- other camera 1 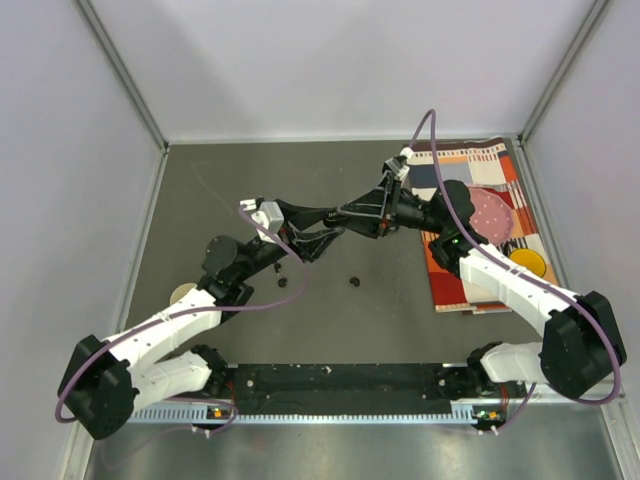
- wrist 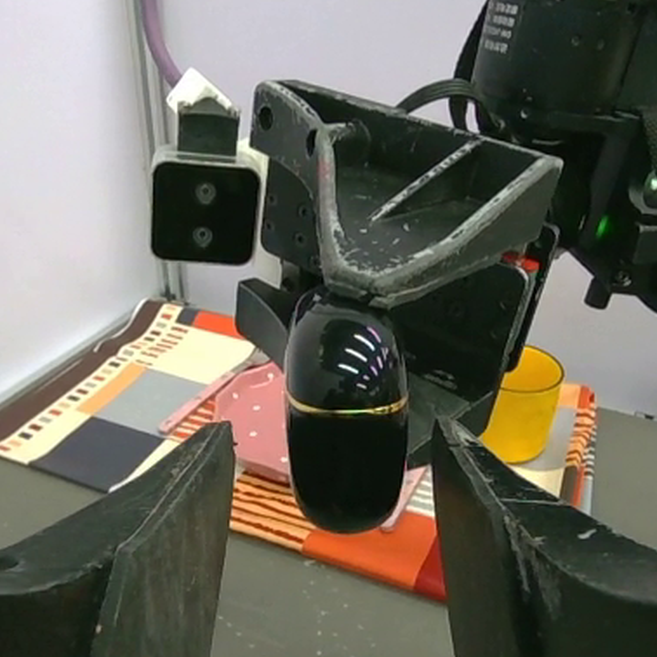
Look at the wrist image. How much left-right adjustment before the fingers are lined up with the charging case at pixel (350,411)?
Approximately 0.004 m right.
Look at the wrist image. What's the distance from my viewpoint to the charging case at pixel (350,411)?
Around 0.118 m.
